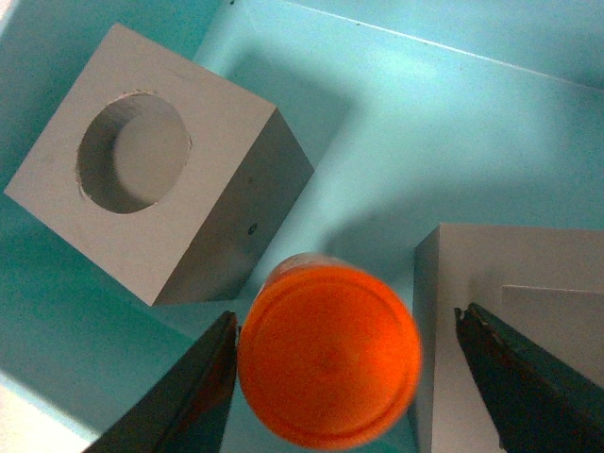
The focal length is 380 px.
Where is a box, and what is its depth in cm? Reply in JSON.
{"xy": [162, 169], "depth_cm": 15.9}
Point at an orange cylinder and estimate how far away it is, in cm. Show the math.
Pixel: (330, 348)
Edges: (248, 317), (411, 398)
Span in the image = √((411 - 248)² + (398 - 317)²) = 182 px
True span ≈ 4.2 cm
Depth = focal length × true span / span in the image = 380 × 4.2 / 182 = 8.8 cm
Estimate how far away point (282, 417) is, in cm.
8.6
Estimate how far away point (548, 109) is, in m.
0.202
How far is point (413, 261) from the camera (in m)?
0.201
